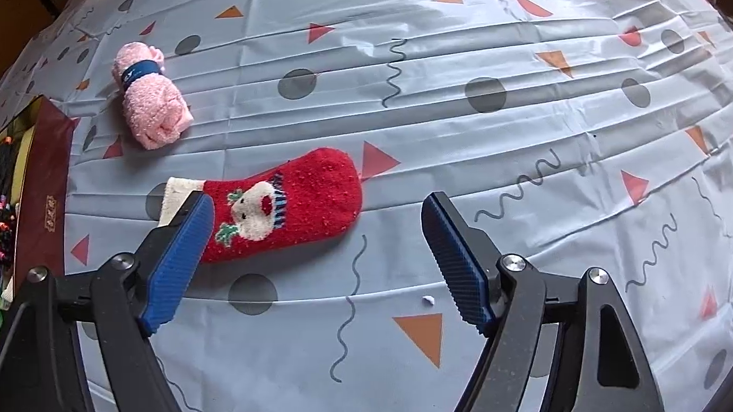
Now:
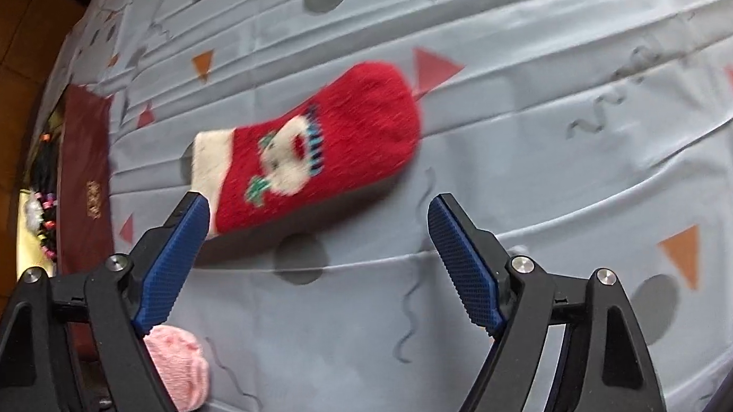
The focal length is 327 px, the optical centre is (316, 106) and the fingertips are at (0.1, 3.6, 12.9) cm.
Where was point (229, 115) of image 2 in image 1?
[199, 167]
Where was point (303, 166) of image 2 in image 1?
[268, 220]
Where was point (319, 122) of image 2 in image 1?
[284, 188]
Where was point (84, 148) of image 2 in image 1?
[43, 161]
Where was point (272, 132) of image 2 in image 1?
[241, 189]
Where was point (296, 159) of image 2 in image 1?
[262, 214]
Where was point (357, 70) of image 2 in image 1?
[318, 153]
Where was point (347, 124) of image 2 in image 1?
[306, 194]
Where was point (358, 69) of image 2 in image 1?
[320, 152]
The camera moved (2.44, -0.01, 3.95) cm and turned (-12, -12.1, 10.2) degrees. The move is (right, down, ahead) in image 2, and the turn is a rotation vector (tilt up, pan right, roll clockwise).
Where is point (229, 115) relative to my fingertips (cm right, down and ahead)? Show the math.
In image 1: (199, 167)
Lens distortion: too large to triangulate
Estimated depth ≈ 20.0 cm
Right of the camera ≈ -5.5 cm
Down from the camera ≈ 0.5 cm
Offset = (right, down, depth) − fingertips = (-5.5, 0.5, 20.0) − (0.1, 3.6, 12.9) = (-5.6, -3.1, 7.1) cm
Between the fingers? no
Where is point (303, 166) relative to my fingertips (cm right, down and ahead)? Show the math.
In image 1: (268, 220)
Lens distortion: small
With the camera's turn undone = (268, 220) rotated by (12, 12.1, -10.2) degrees = (352, 148)
Disparity in x = 352 − 303 = 49 px
Pixels from centre = 352 − 316 = 36 px
Depth = (focal length × move right − pixels from centre × move ahead) / disparity = (327 × 2.44 − 36 × 3.95) / 49 = (797.88 − 142.2) / 49 = 655.68 / 49 = 13.4 cm
Right of the camera = (x − centre x) × depth / focal length = (303 − 316) × 13.4 / 327 = -0.5 cm
Down from the camera = (y − centre y) × depth / focal length = (166 − 106) × 13.4 / 327 = 2.5 cm
Offset = (right, down, depth) − fingertips = (-0.5, 2.5, 13.4) − (0.1, 3.6, 12.9) = (-0.6, -1.1, 0.5) cm
Between the fingers? maybe
